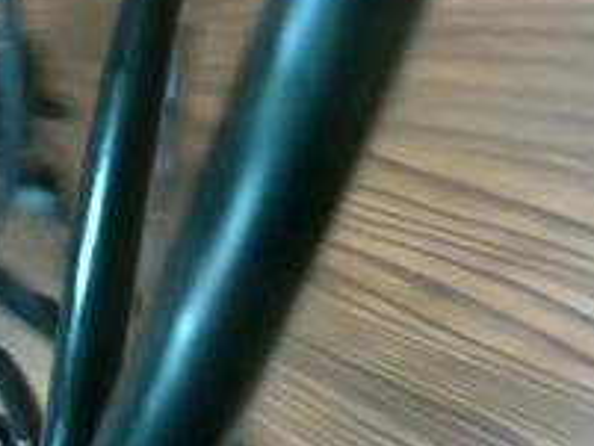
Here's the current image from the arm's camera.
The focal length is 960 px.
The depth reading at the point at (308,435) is 32.9 cm.
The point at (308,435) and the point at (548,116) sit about 12.7 cm from each other.
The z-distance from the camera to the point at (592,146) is 27.4 cm.
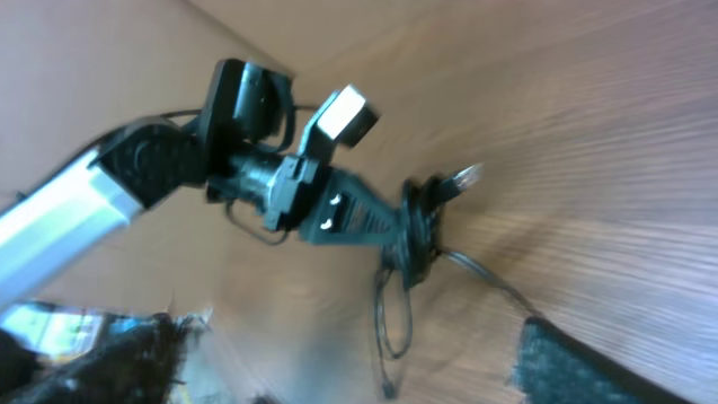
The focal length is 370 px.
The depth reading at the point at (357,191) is 29.4 cm.
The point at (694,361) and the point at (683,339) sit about 1.5 cm from each other.
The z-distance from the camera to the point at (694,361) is 25.9 cm.
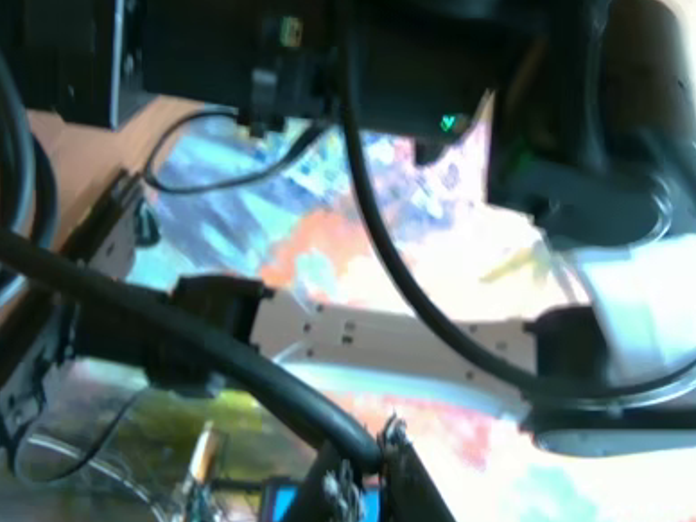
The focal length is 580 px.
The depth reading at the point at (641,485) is 151.3 cm.
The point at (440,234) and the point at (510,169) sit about 86.4 cm from each other.
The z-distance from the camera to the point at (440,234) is 103.2 cm.
